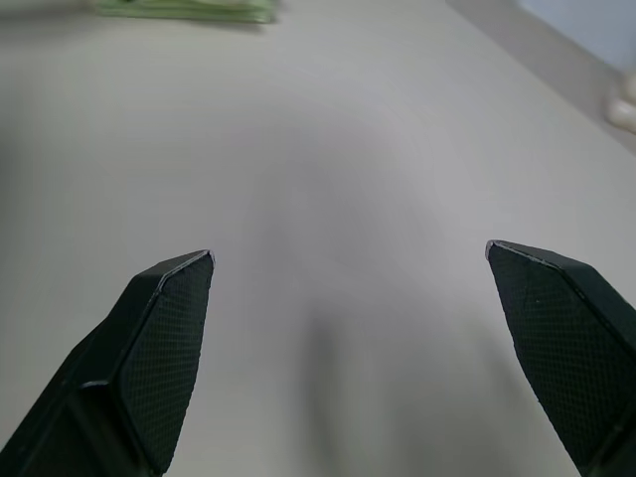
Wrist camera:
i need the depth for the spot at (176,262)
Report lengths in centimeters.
8.6 centimeters
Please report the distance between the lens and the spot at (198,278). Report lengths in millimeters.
90 millimeters
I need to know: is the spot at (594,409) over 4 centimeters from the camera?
yes
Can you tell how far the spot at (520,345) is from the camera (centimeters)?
8.6 centimeters
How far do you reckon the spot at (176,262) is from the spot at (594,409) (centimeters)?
8.2 centimeters
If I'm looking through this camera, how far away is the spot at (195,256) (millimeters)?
91 millimeters
